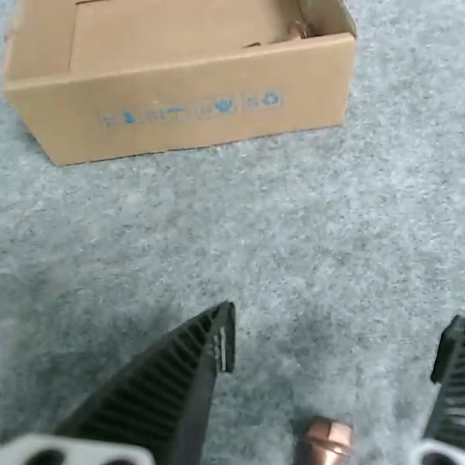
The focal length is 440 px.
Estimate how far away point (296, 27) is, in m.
0.27
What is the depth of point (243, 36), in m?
0.28
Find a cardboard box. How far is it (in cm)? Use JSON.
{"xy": [176, 92], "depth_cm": 19.6}
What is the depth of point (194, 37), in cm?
27.6
